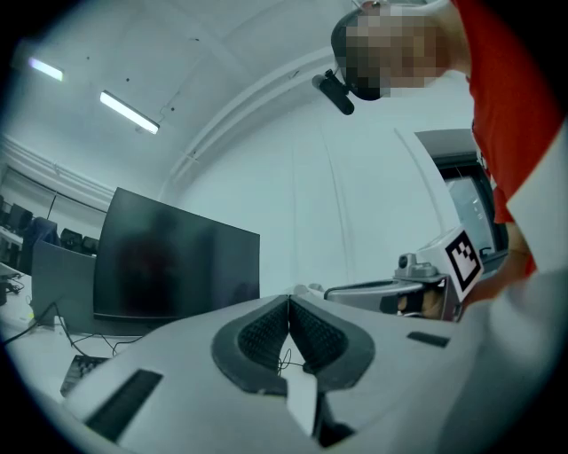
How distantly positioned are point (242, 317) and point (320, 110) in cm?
165.8

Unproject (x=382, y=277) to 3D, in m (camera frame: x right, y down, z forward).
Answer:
(0.461, 0.244, 0.528)

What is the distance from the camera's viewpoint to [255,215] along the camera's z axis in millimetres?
1113

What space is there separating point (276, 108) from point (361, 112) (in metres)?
1.31

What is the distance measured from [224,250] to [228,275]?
4.04 inches

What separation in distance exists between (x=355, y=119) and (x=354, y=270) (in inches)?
45.19

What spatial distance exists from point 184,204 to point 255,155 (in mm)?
2166

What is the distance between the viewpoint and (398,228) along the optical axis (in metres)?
0.55

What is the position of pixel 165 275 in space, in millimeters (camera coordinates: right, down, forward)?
(-361, 149, 314)

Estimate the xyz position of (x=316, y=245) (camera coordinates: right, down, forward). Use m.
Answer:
(0.185, 0.108, 0.758)

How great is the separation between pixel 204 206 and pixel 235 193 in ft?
2.51

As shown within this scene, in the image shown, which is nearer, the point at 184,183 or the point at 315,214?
the point at 315,214

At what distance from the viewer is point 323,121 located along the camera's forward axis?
101.9cm

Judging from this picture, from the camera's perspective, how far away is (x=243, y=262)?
22.83 inches

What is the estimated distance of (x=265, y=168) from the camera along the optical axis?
1.23 metres

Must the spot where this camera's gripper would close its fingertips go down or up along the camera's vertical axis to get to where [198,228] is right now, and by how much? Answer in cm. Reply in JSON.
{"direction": "up", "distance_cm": 4.7}

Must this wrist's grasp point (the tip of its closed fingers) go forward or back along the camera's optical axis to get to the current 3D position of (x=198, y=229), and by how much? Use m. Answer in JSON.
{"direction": "forward", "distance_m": 0.332}

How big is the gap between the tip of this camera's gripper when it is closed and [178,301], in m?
0.44

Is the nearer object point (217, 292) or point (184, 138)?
point (217, 292)

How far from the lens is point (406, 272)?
12.9 cm

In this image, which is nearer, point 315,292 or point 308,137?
point 315,292

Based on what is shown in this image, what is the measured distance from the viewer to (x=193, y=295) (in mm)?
370

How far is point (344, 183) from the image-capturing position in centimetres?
76.5

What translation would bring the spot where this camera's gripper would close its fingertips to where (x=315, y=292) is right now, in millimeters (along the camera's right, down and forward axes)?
(131, 242, 447)

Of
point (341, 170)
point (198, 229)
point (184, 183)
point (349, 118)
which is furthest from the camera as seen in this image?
point (184, 183)

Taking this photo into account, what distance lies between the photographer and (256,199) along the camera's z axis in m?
1.17

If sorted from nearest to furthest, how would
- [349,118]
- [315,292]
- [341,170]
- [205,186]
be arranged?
1. [315,292]
2. [341,170]
3. [349,118]
4. [205,186]
